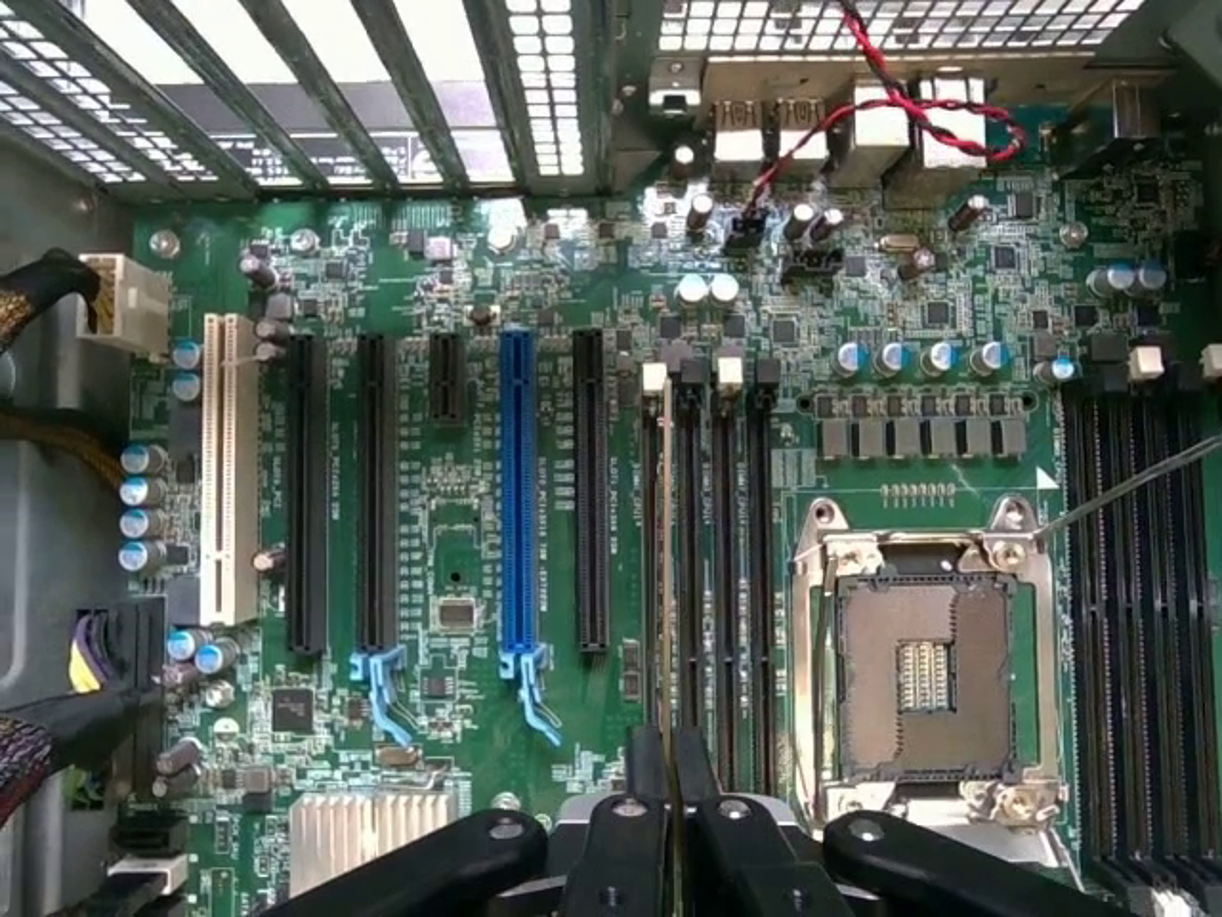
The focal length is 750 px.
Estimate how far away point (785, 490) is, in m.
0.220
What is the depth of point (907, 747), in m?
0.215
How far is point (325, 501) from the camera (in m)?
0.218
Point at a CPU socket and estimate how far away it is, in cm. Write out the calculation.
Pixel: (927, 661)
Edges: (922, 531), (927, 806)
Apparent size = √((927 − 922)² + (806 − 531)²) = 275 px
True size ≈ 7.8 cm
Distance from the camera = focal length × true size ÷ apparent size = 750 × 7.8 ÷ 275 = 21.3 cm
